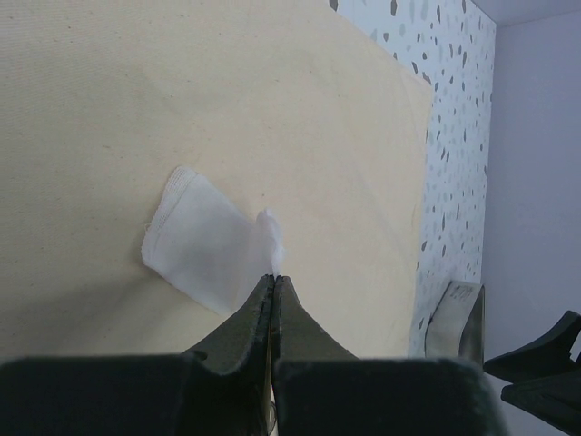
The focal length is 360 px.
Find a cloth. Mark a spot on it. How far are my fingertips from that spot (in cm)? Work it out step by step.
Where the fingertips would meet: at (276, 279), depth ≈ 14.8 cm
Cloth: at (202, 245), depth ≈ 16.9 cm
Ahead = object depth - fingertip depth = 16.9 - 14.8 = 2.1 cm
Right of the fingertips ≈ -3.7 cm
Down from the fingertips ≈ -1.3 cm
Straight-line distance = √(ahead² + right² + down²) = √(2.1² + (-3.7)² + (-1.3)²) = 4.4 cm
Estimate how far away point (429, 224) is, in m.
0.453
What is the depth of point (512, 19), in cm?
60.9
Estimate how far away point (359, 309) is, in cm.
30.6
